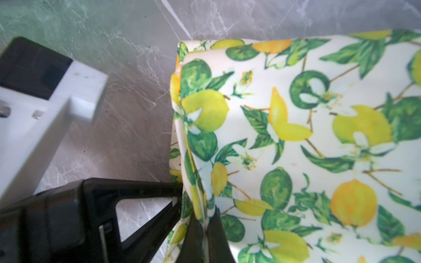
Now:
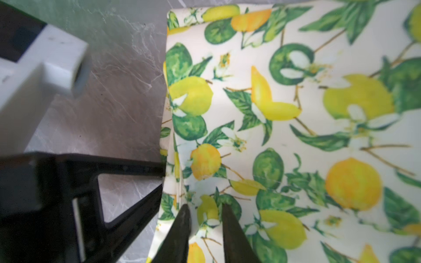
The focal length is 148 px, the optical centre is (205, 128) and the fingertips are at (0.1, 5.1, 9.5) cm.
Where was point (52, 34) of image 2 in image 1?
[77, 69]
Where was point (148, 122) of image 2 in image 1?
[152, 138]
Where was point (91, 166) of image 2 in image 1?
[113, 192]
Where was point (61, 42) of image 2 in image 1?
[85, 76]
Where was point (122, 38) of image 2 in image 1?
[127, 59]
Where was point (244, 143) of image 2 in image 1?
[254, 161]
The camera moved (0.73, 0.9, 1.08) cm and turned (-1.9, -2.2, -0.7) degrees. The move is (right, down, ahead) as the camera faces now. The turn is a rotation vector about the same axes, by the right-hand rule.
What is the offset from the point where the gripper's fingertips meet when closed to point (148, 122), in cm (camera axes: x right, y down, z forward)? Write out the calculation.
Match in image 1: (152, 138)
Lens distortion: small, but non-square pixels can throw off triangulation
Depth by eye ≈ 14.4 cm
Right of the camera = (x - centre x) × depth / focal length = (148 - 205) × 14.4 / 148 = -5.5 cm
Down from the camera = (y - centre y) × depth / focal length = (122 - 128) × 14.4 / 148 = -0.6 cm
Offset = (right, down, depth) - fingertips = (-5.5, -0.6, 14.4) - (0.1, 5.1, 9.5) = (-5.6, -5.7, 4.9) cm
Between the fingers? no
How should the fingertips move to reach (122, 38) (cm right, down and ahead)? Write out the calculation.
Match in image 1: (127, 59)
Lens distortion: small
With the camera's turn undone = (127, 59) rotated by (1.9, 2.2, 0.7) degrees = (134, 53)
Shift in y = 53 - 38 = 15 px
Pixels from centre = 53 - 128 = -75 px
Depth = (focal length × move down - pixels from centre × move ahead) / shift = (148 × 0.9 - (-75) × 1.08) / 15 = (133.2 - (-81)) / 15 = 214.2 / 15 = 14.3 cm
Right of the camera ≈ -8.1 cm
Down from the camera ≈ -8.1 cm
Offset = (right, down, depth) - fingertips = (-8.1, -8.1, 14.3) - (0.1, 5.1, 9.5) = (-8.2, -13.2, 4.8) cm
Between the fingers? no
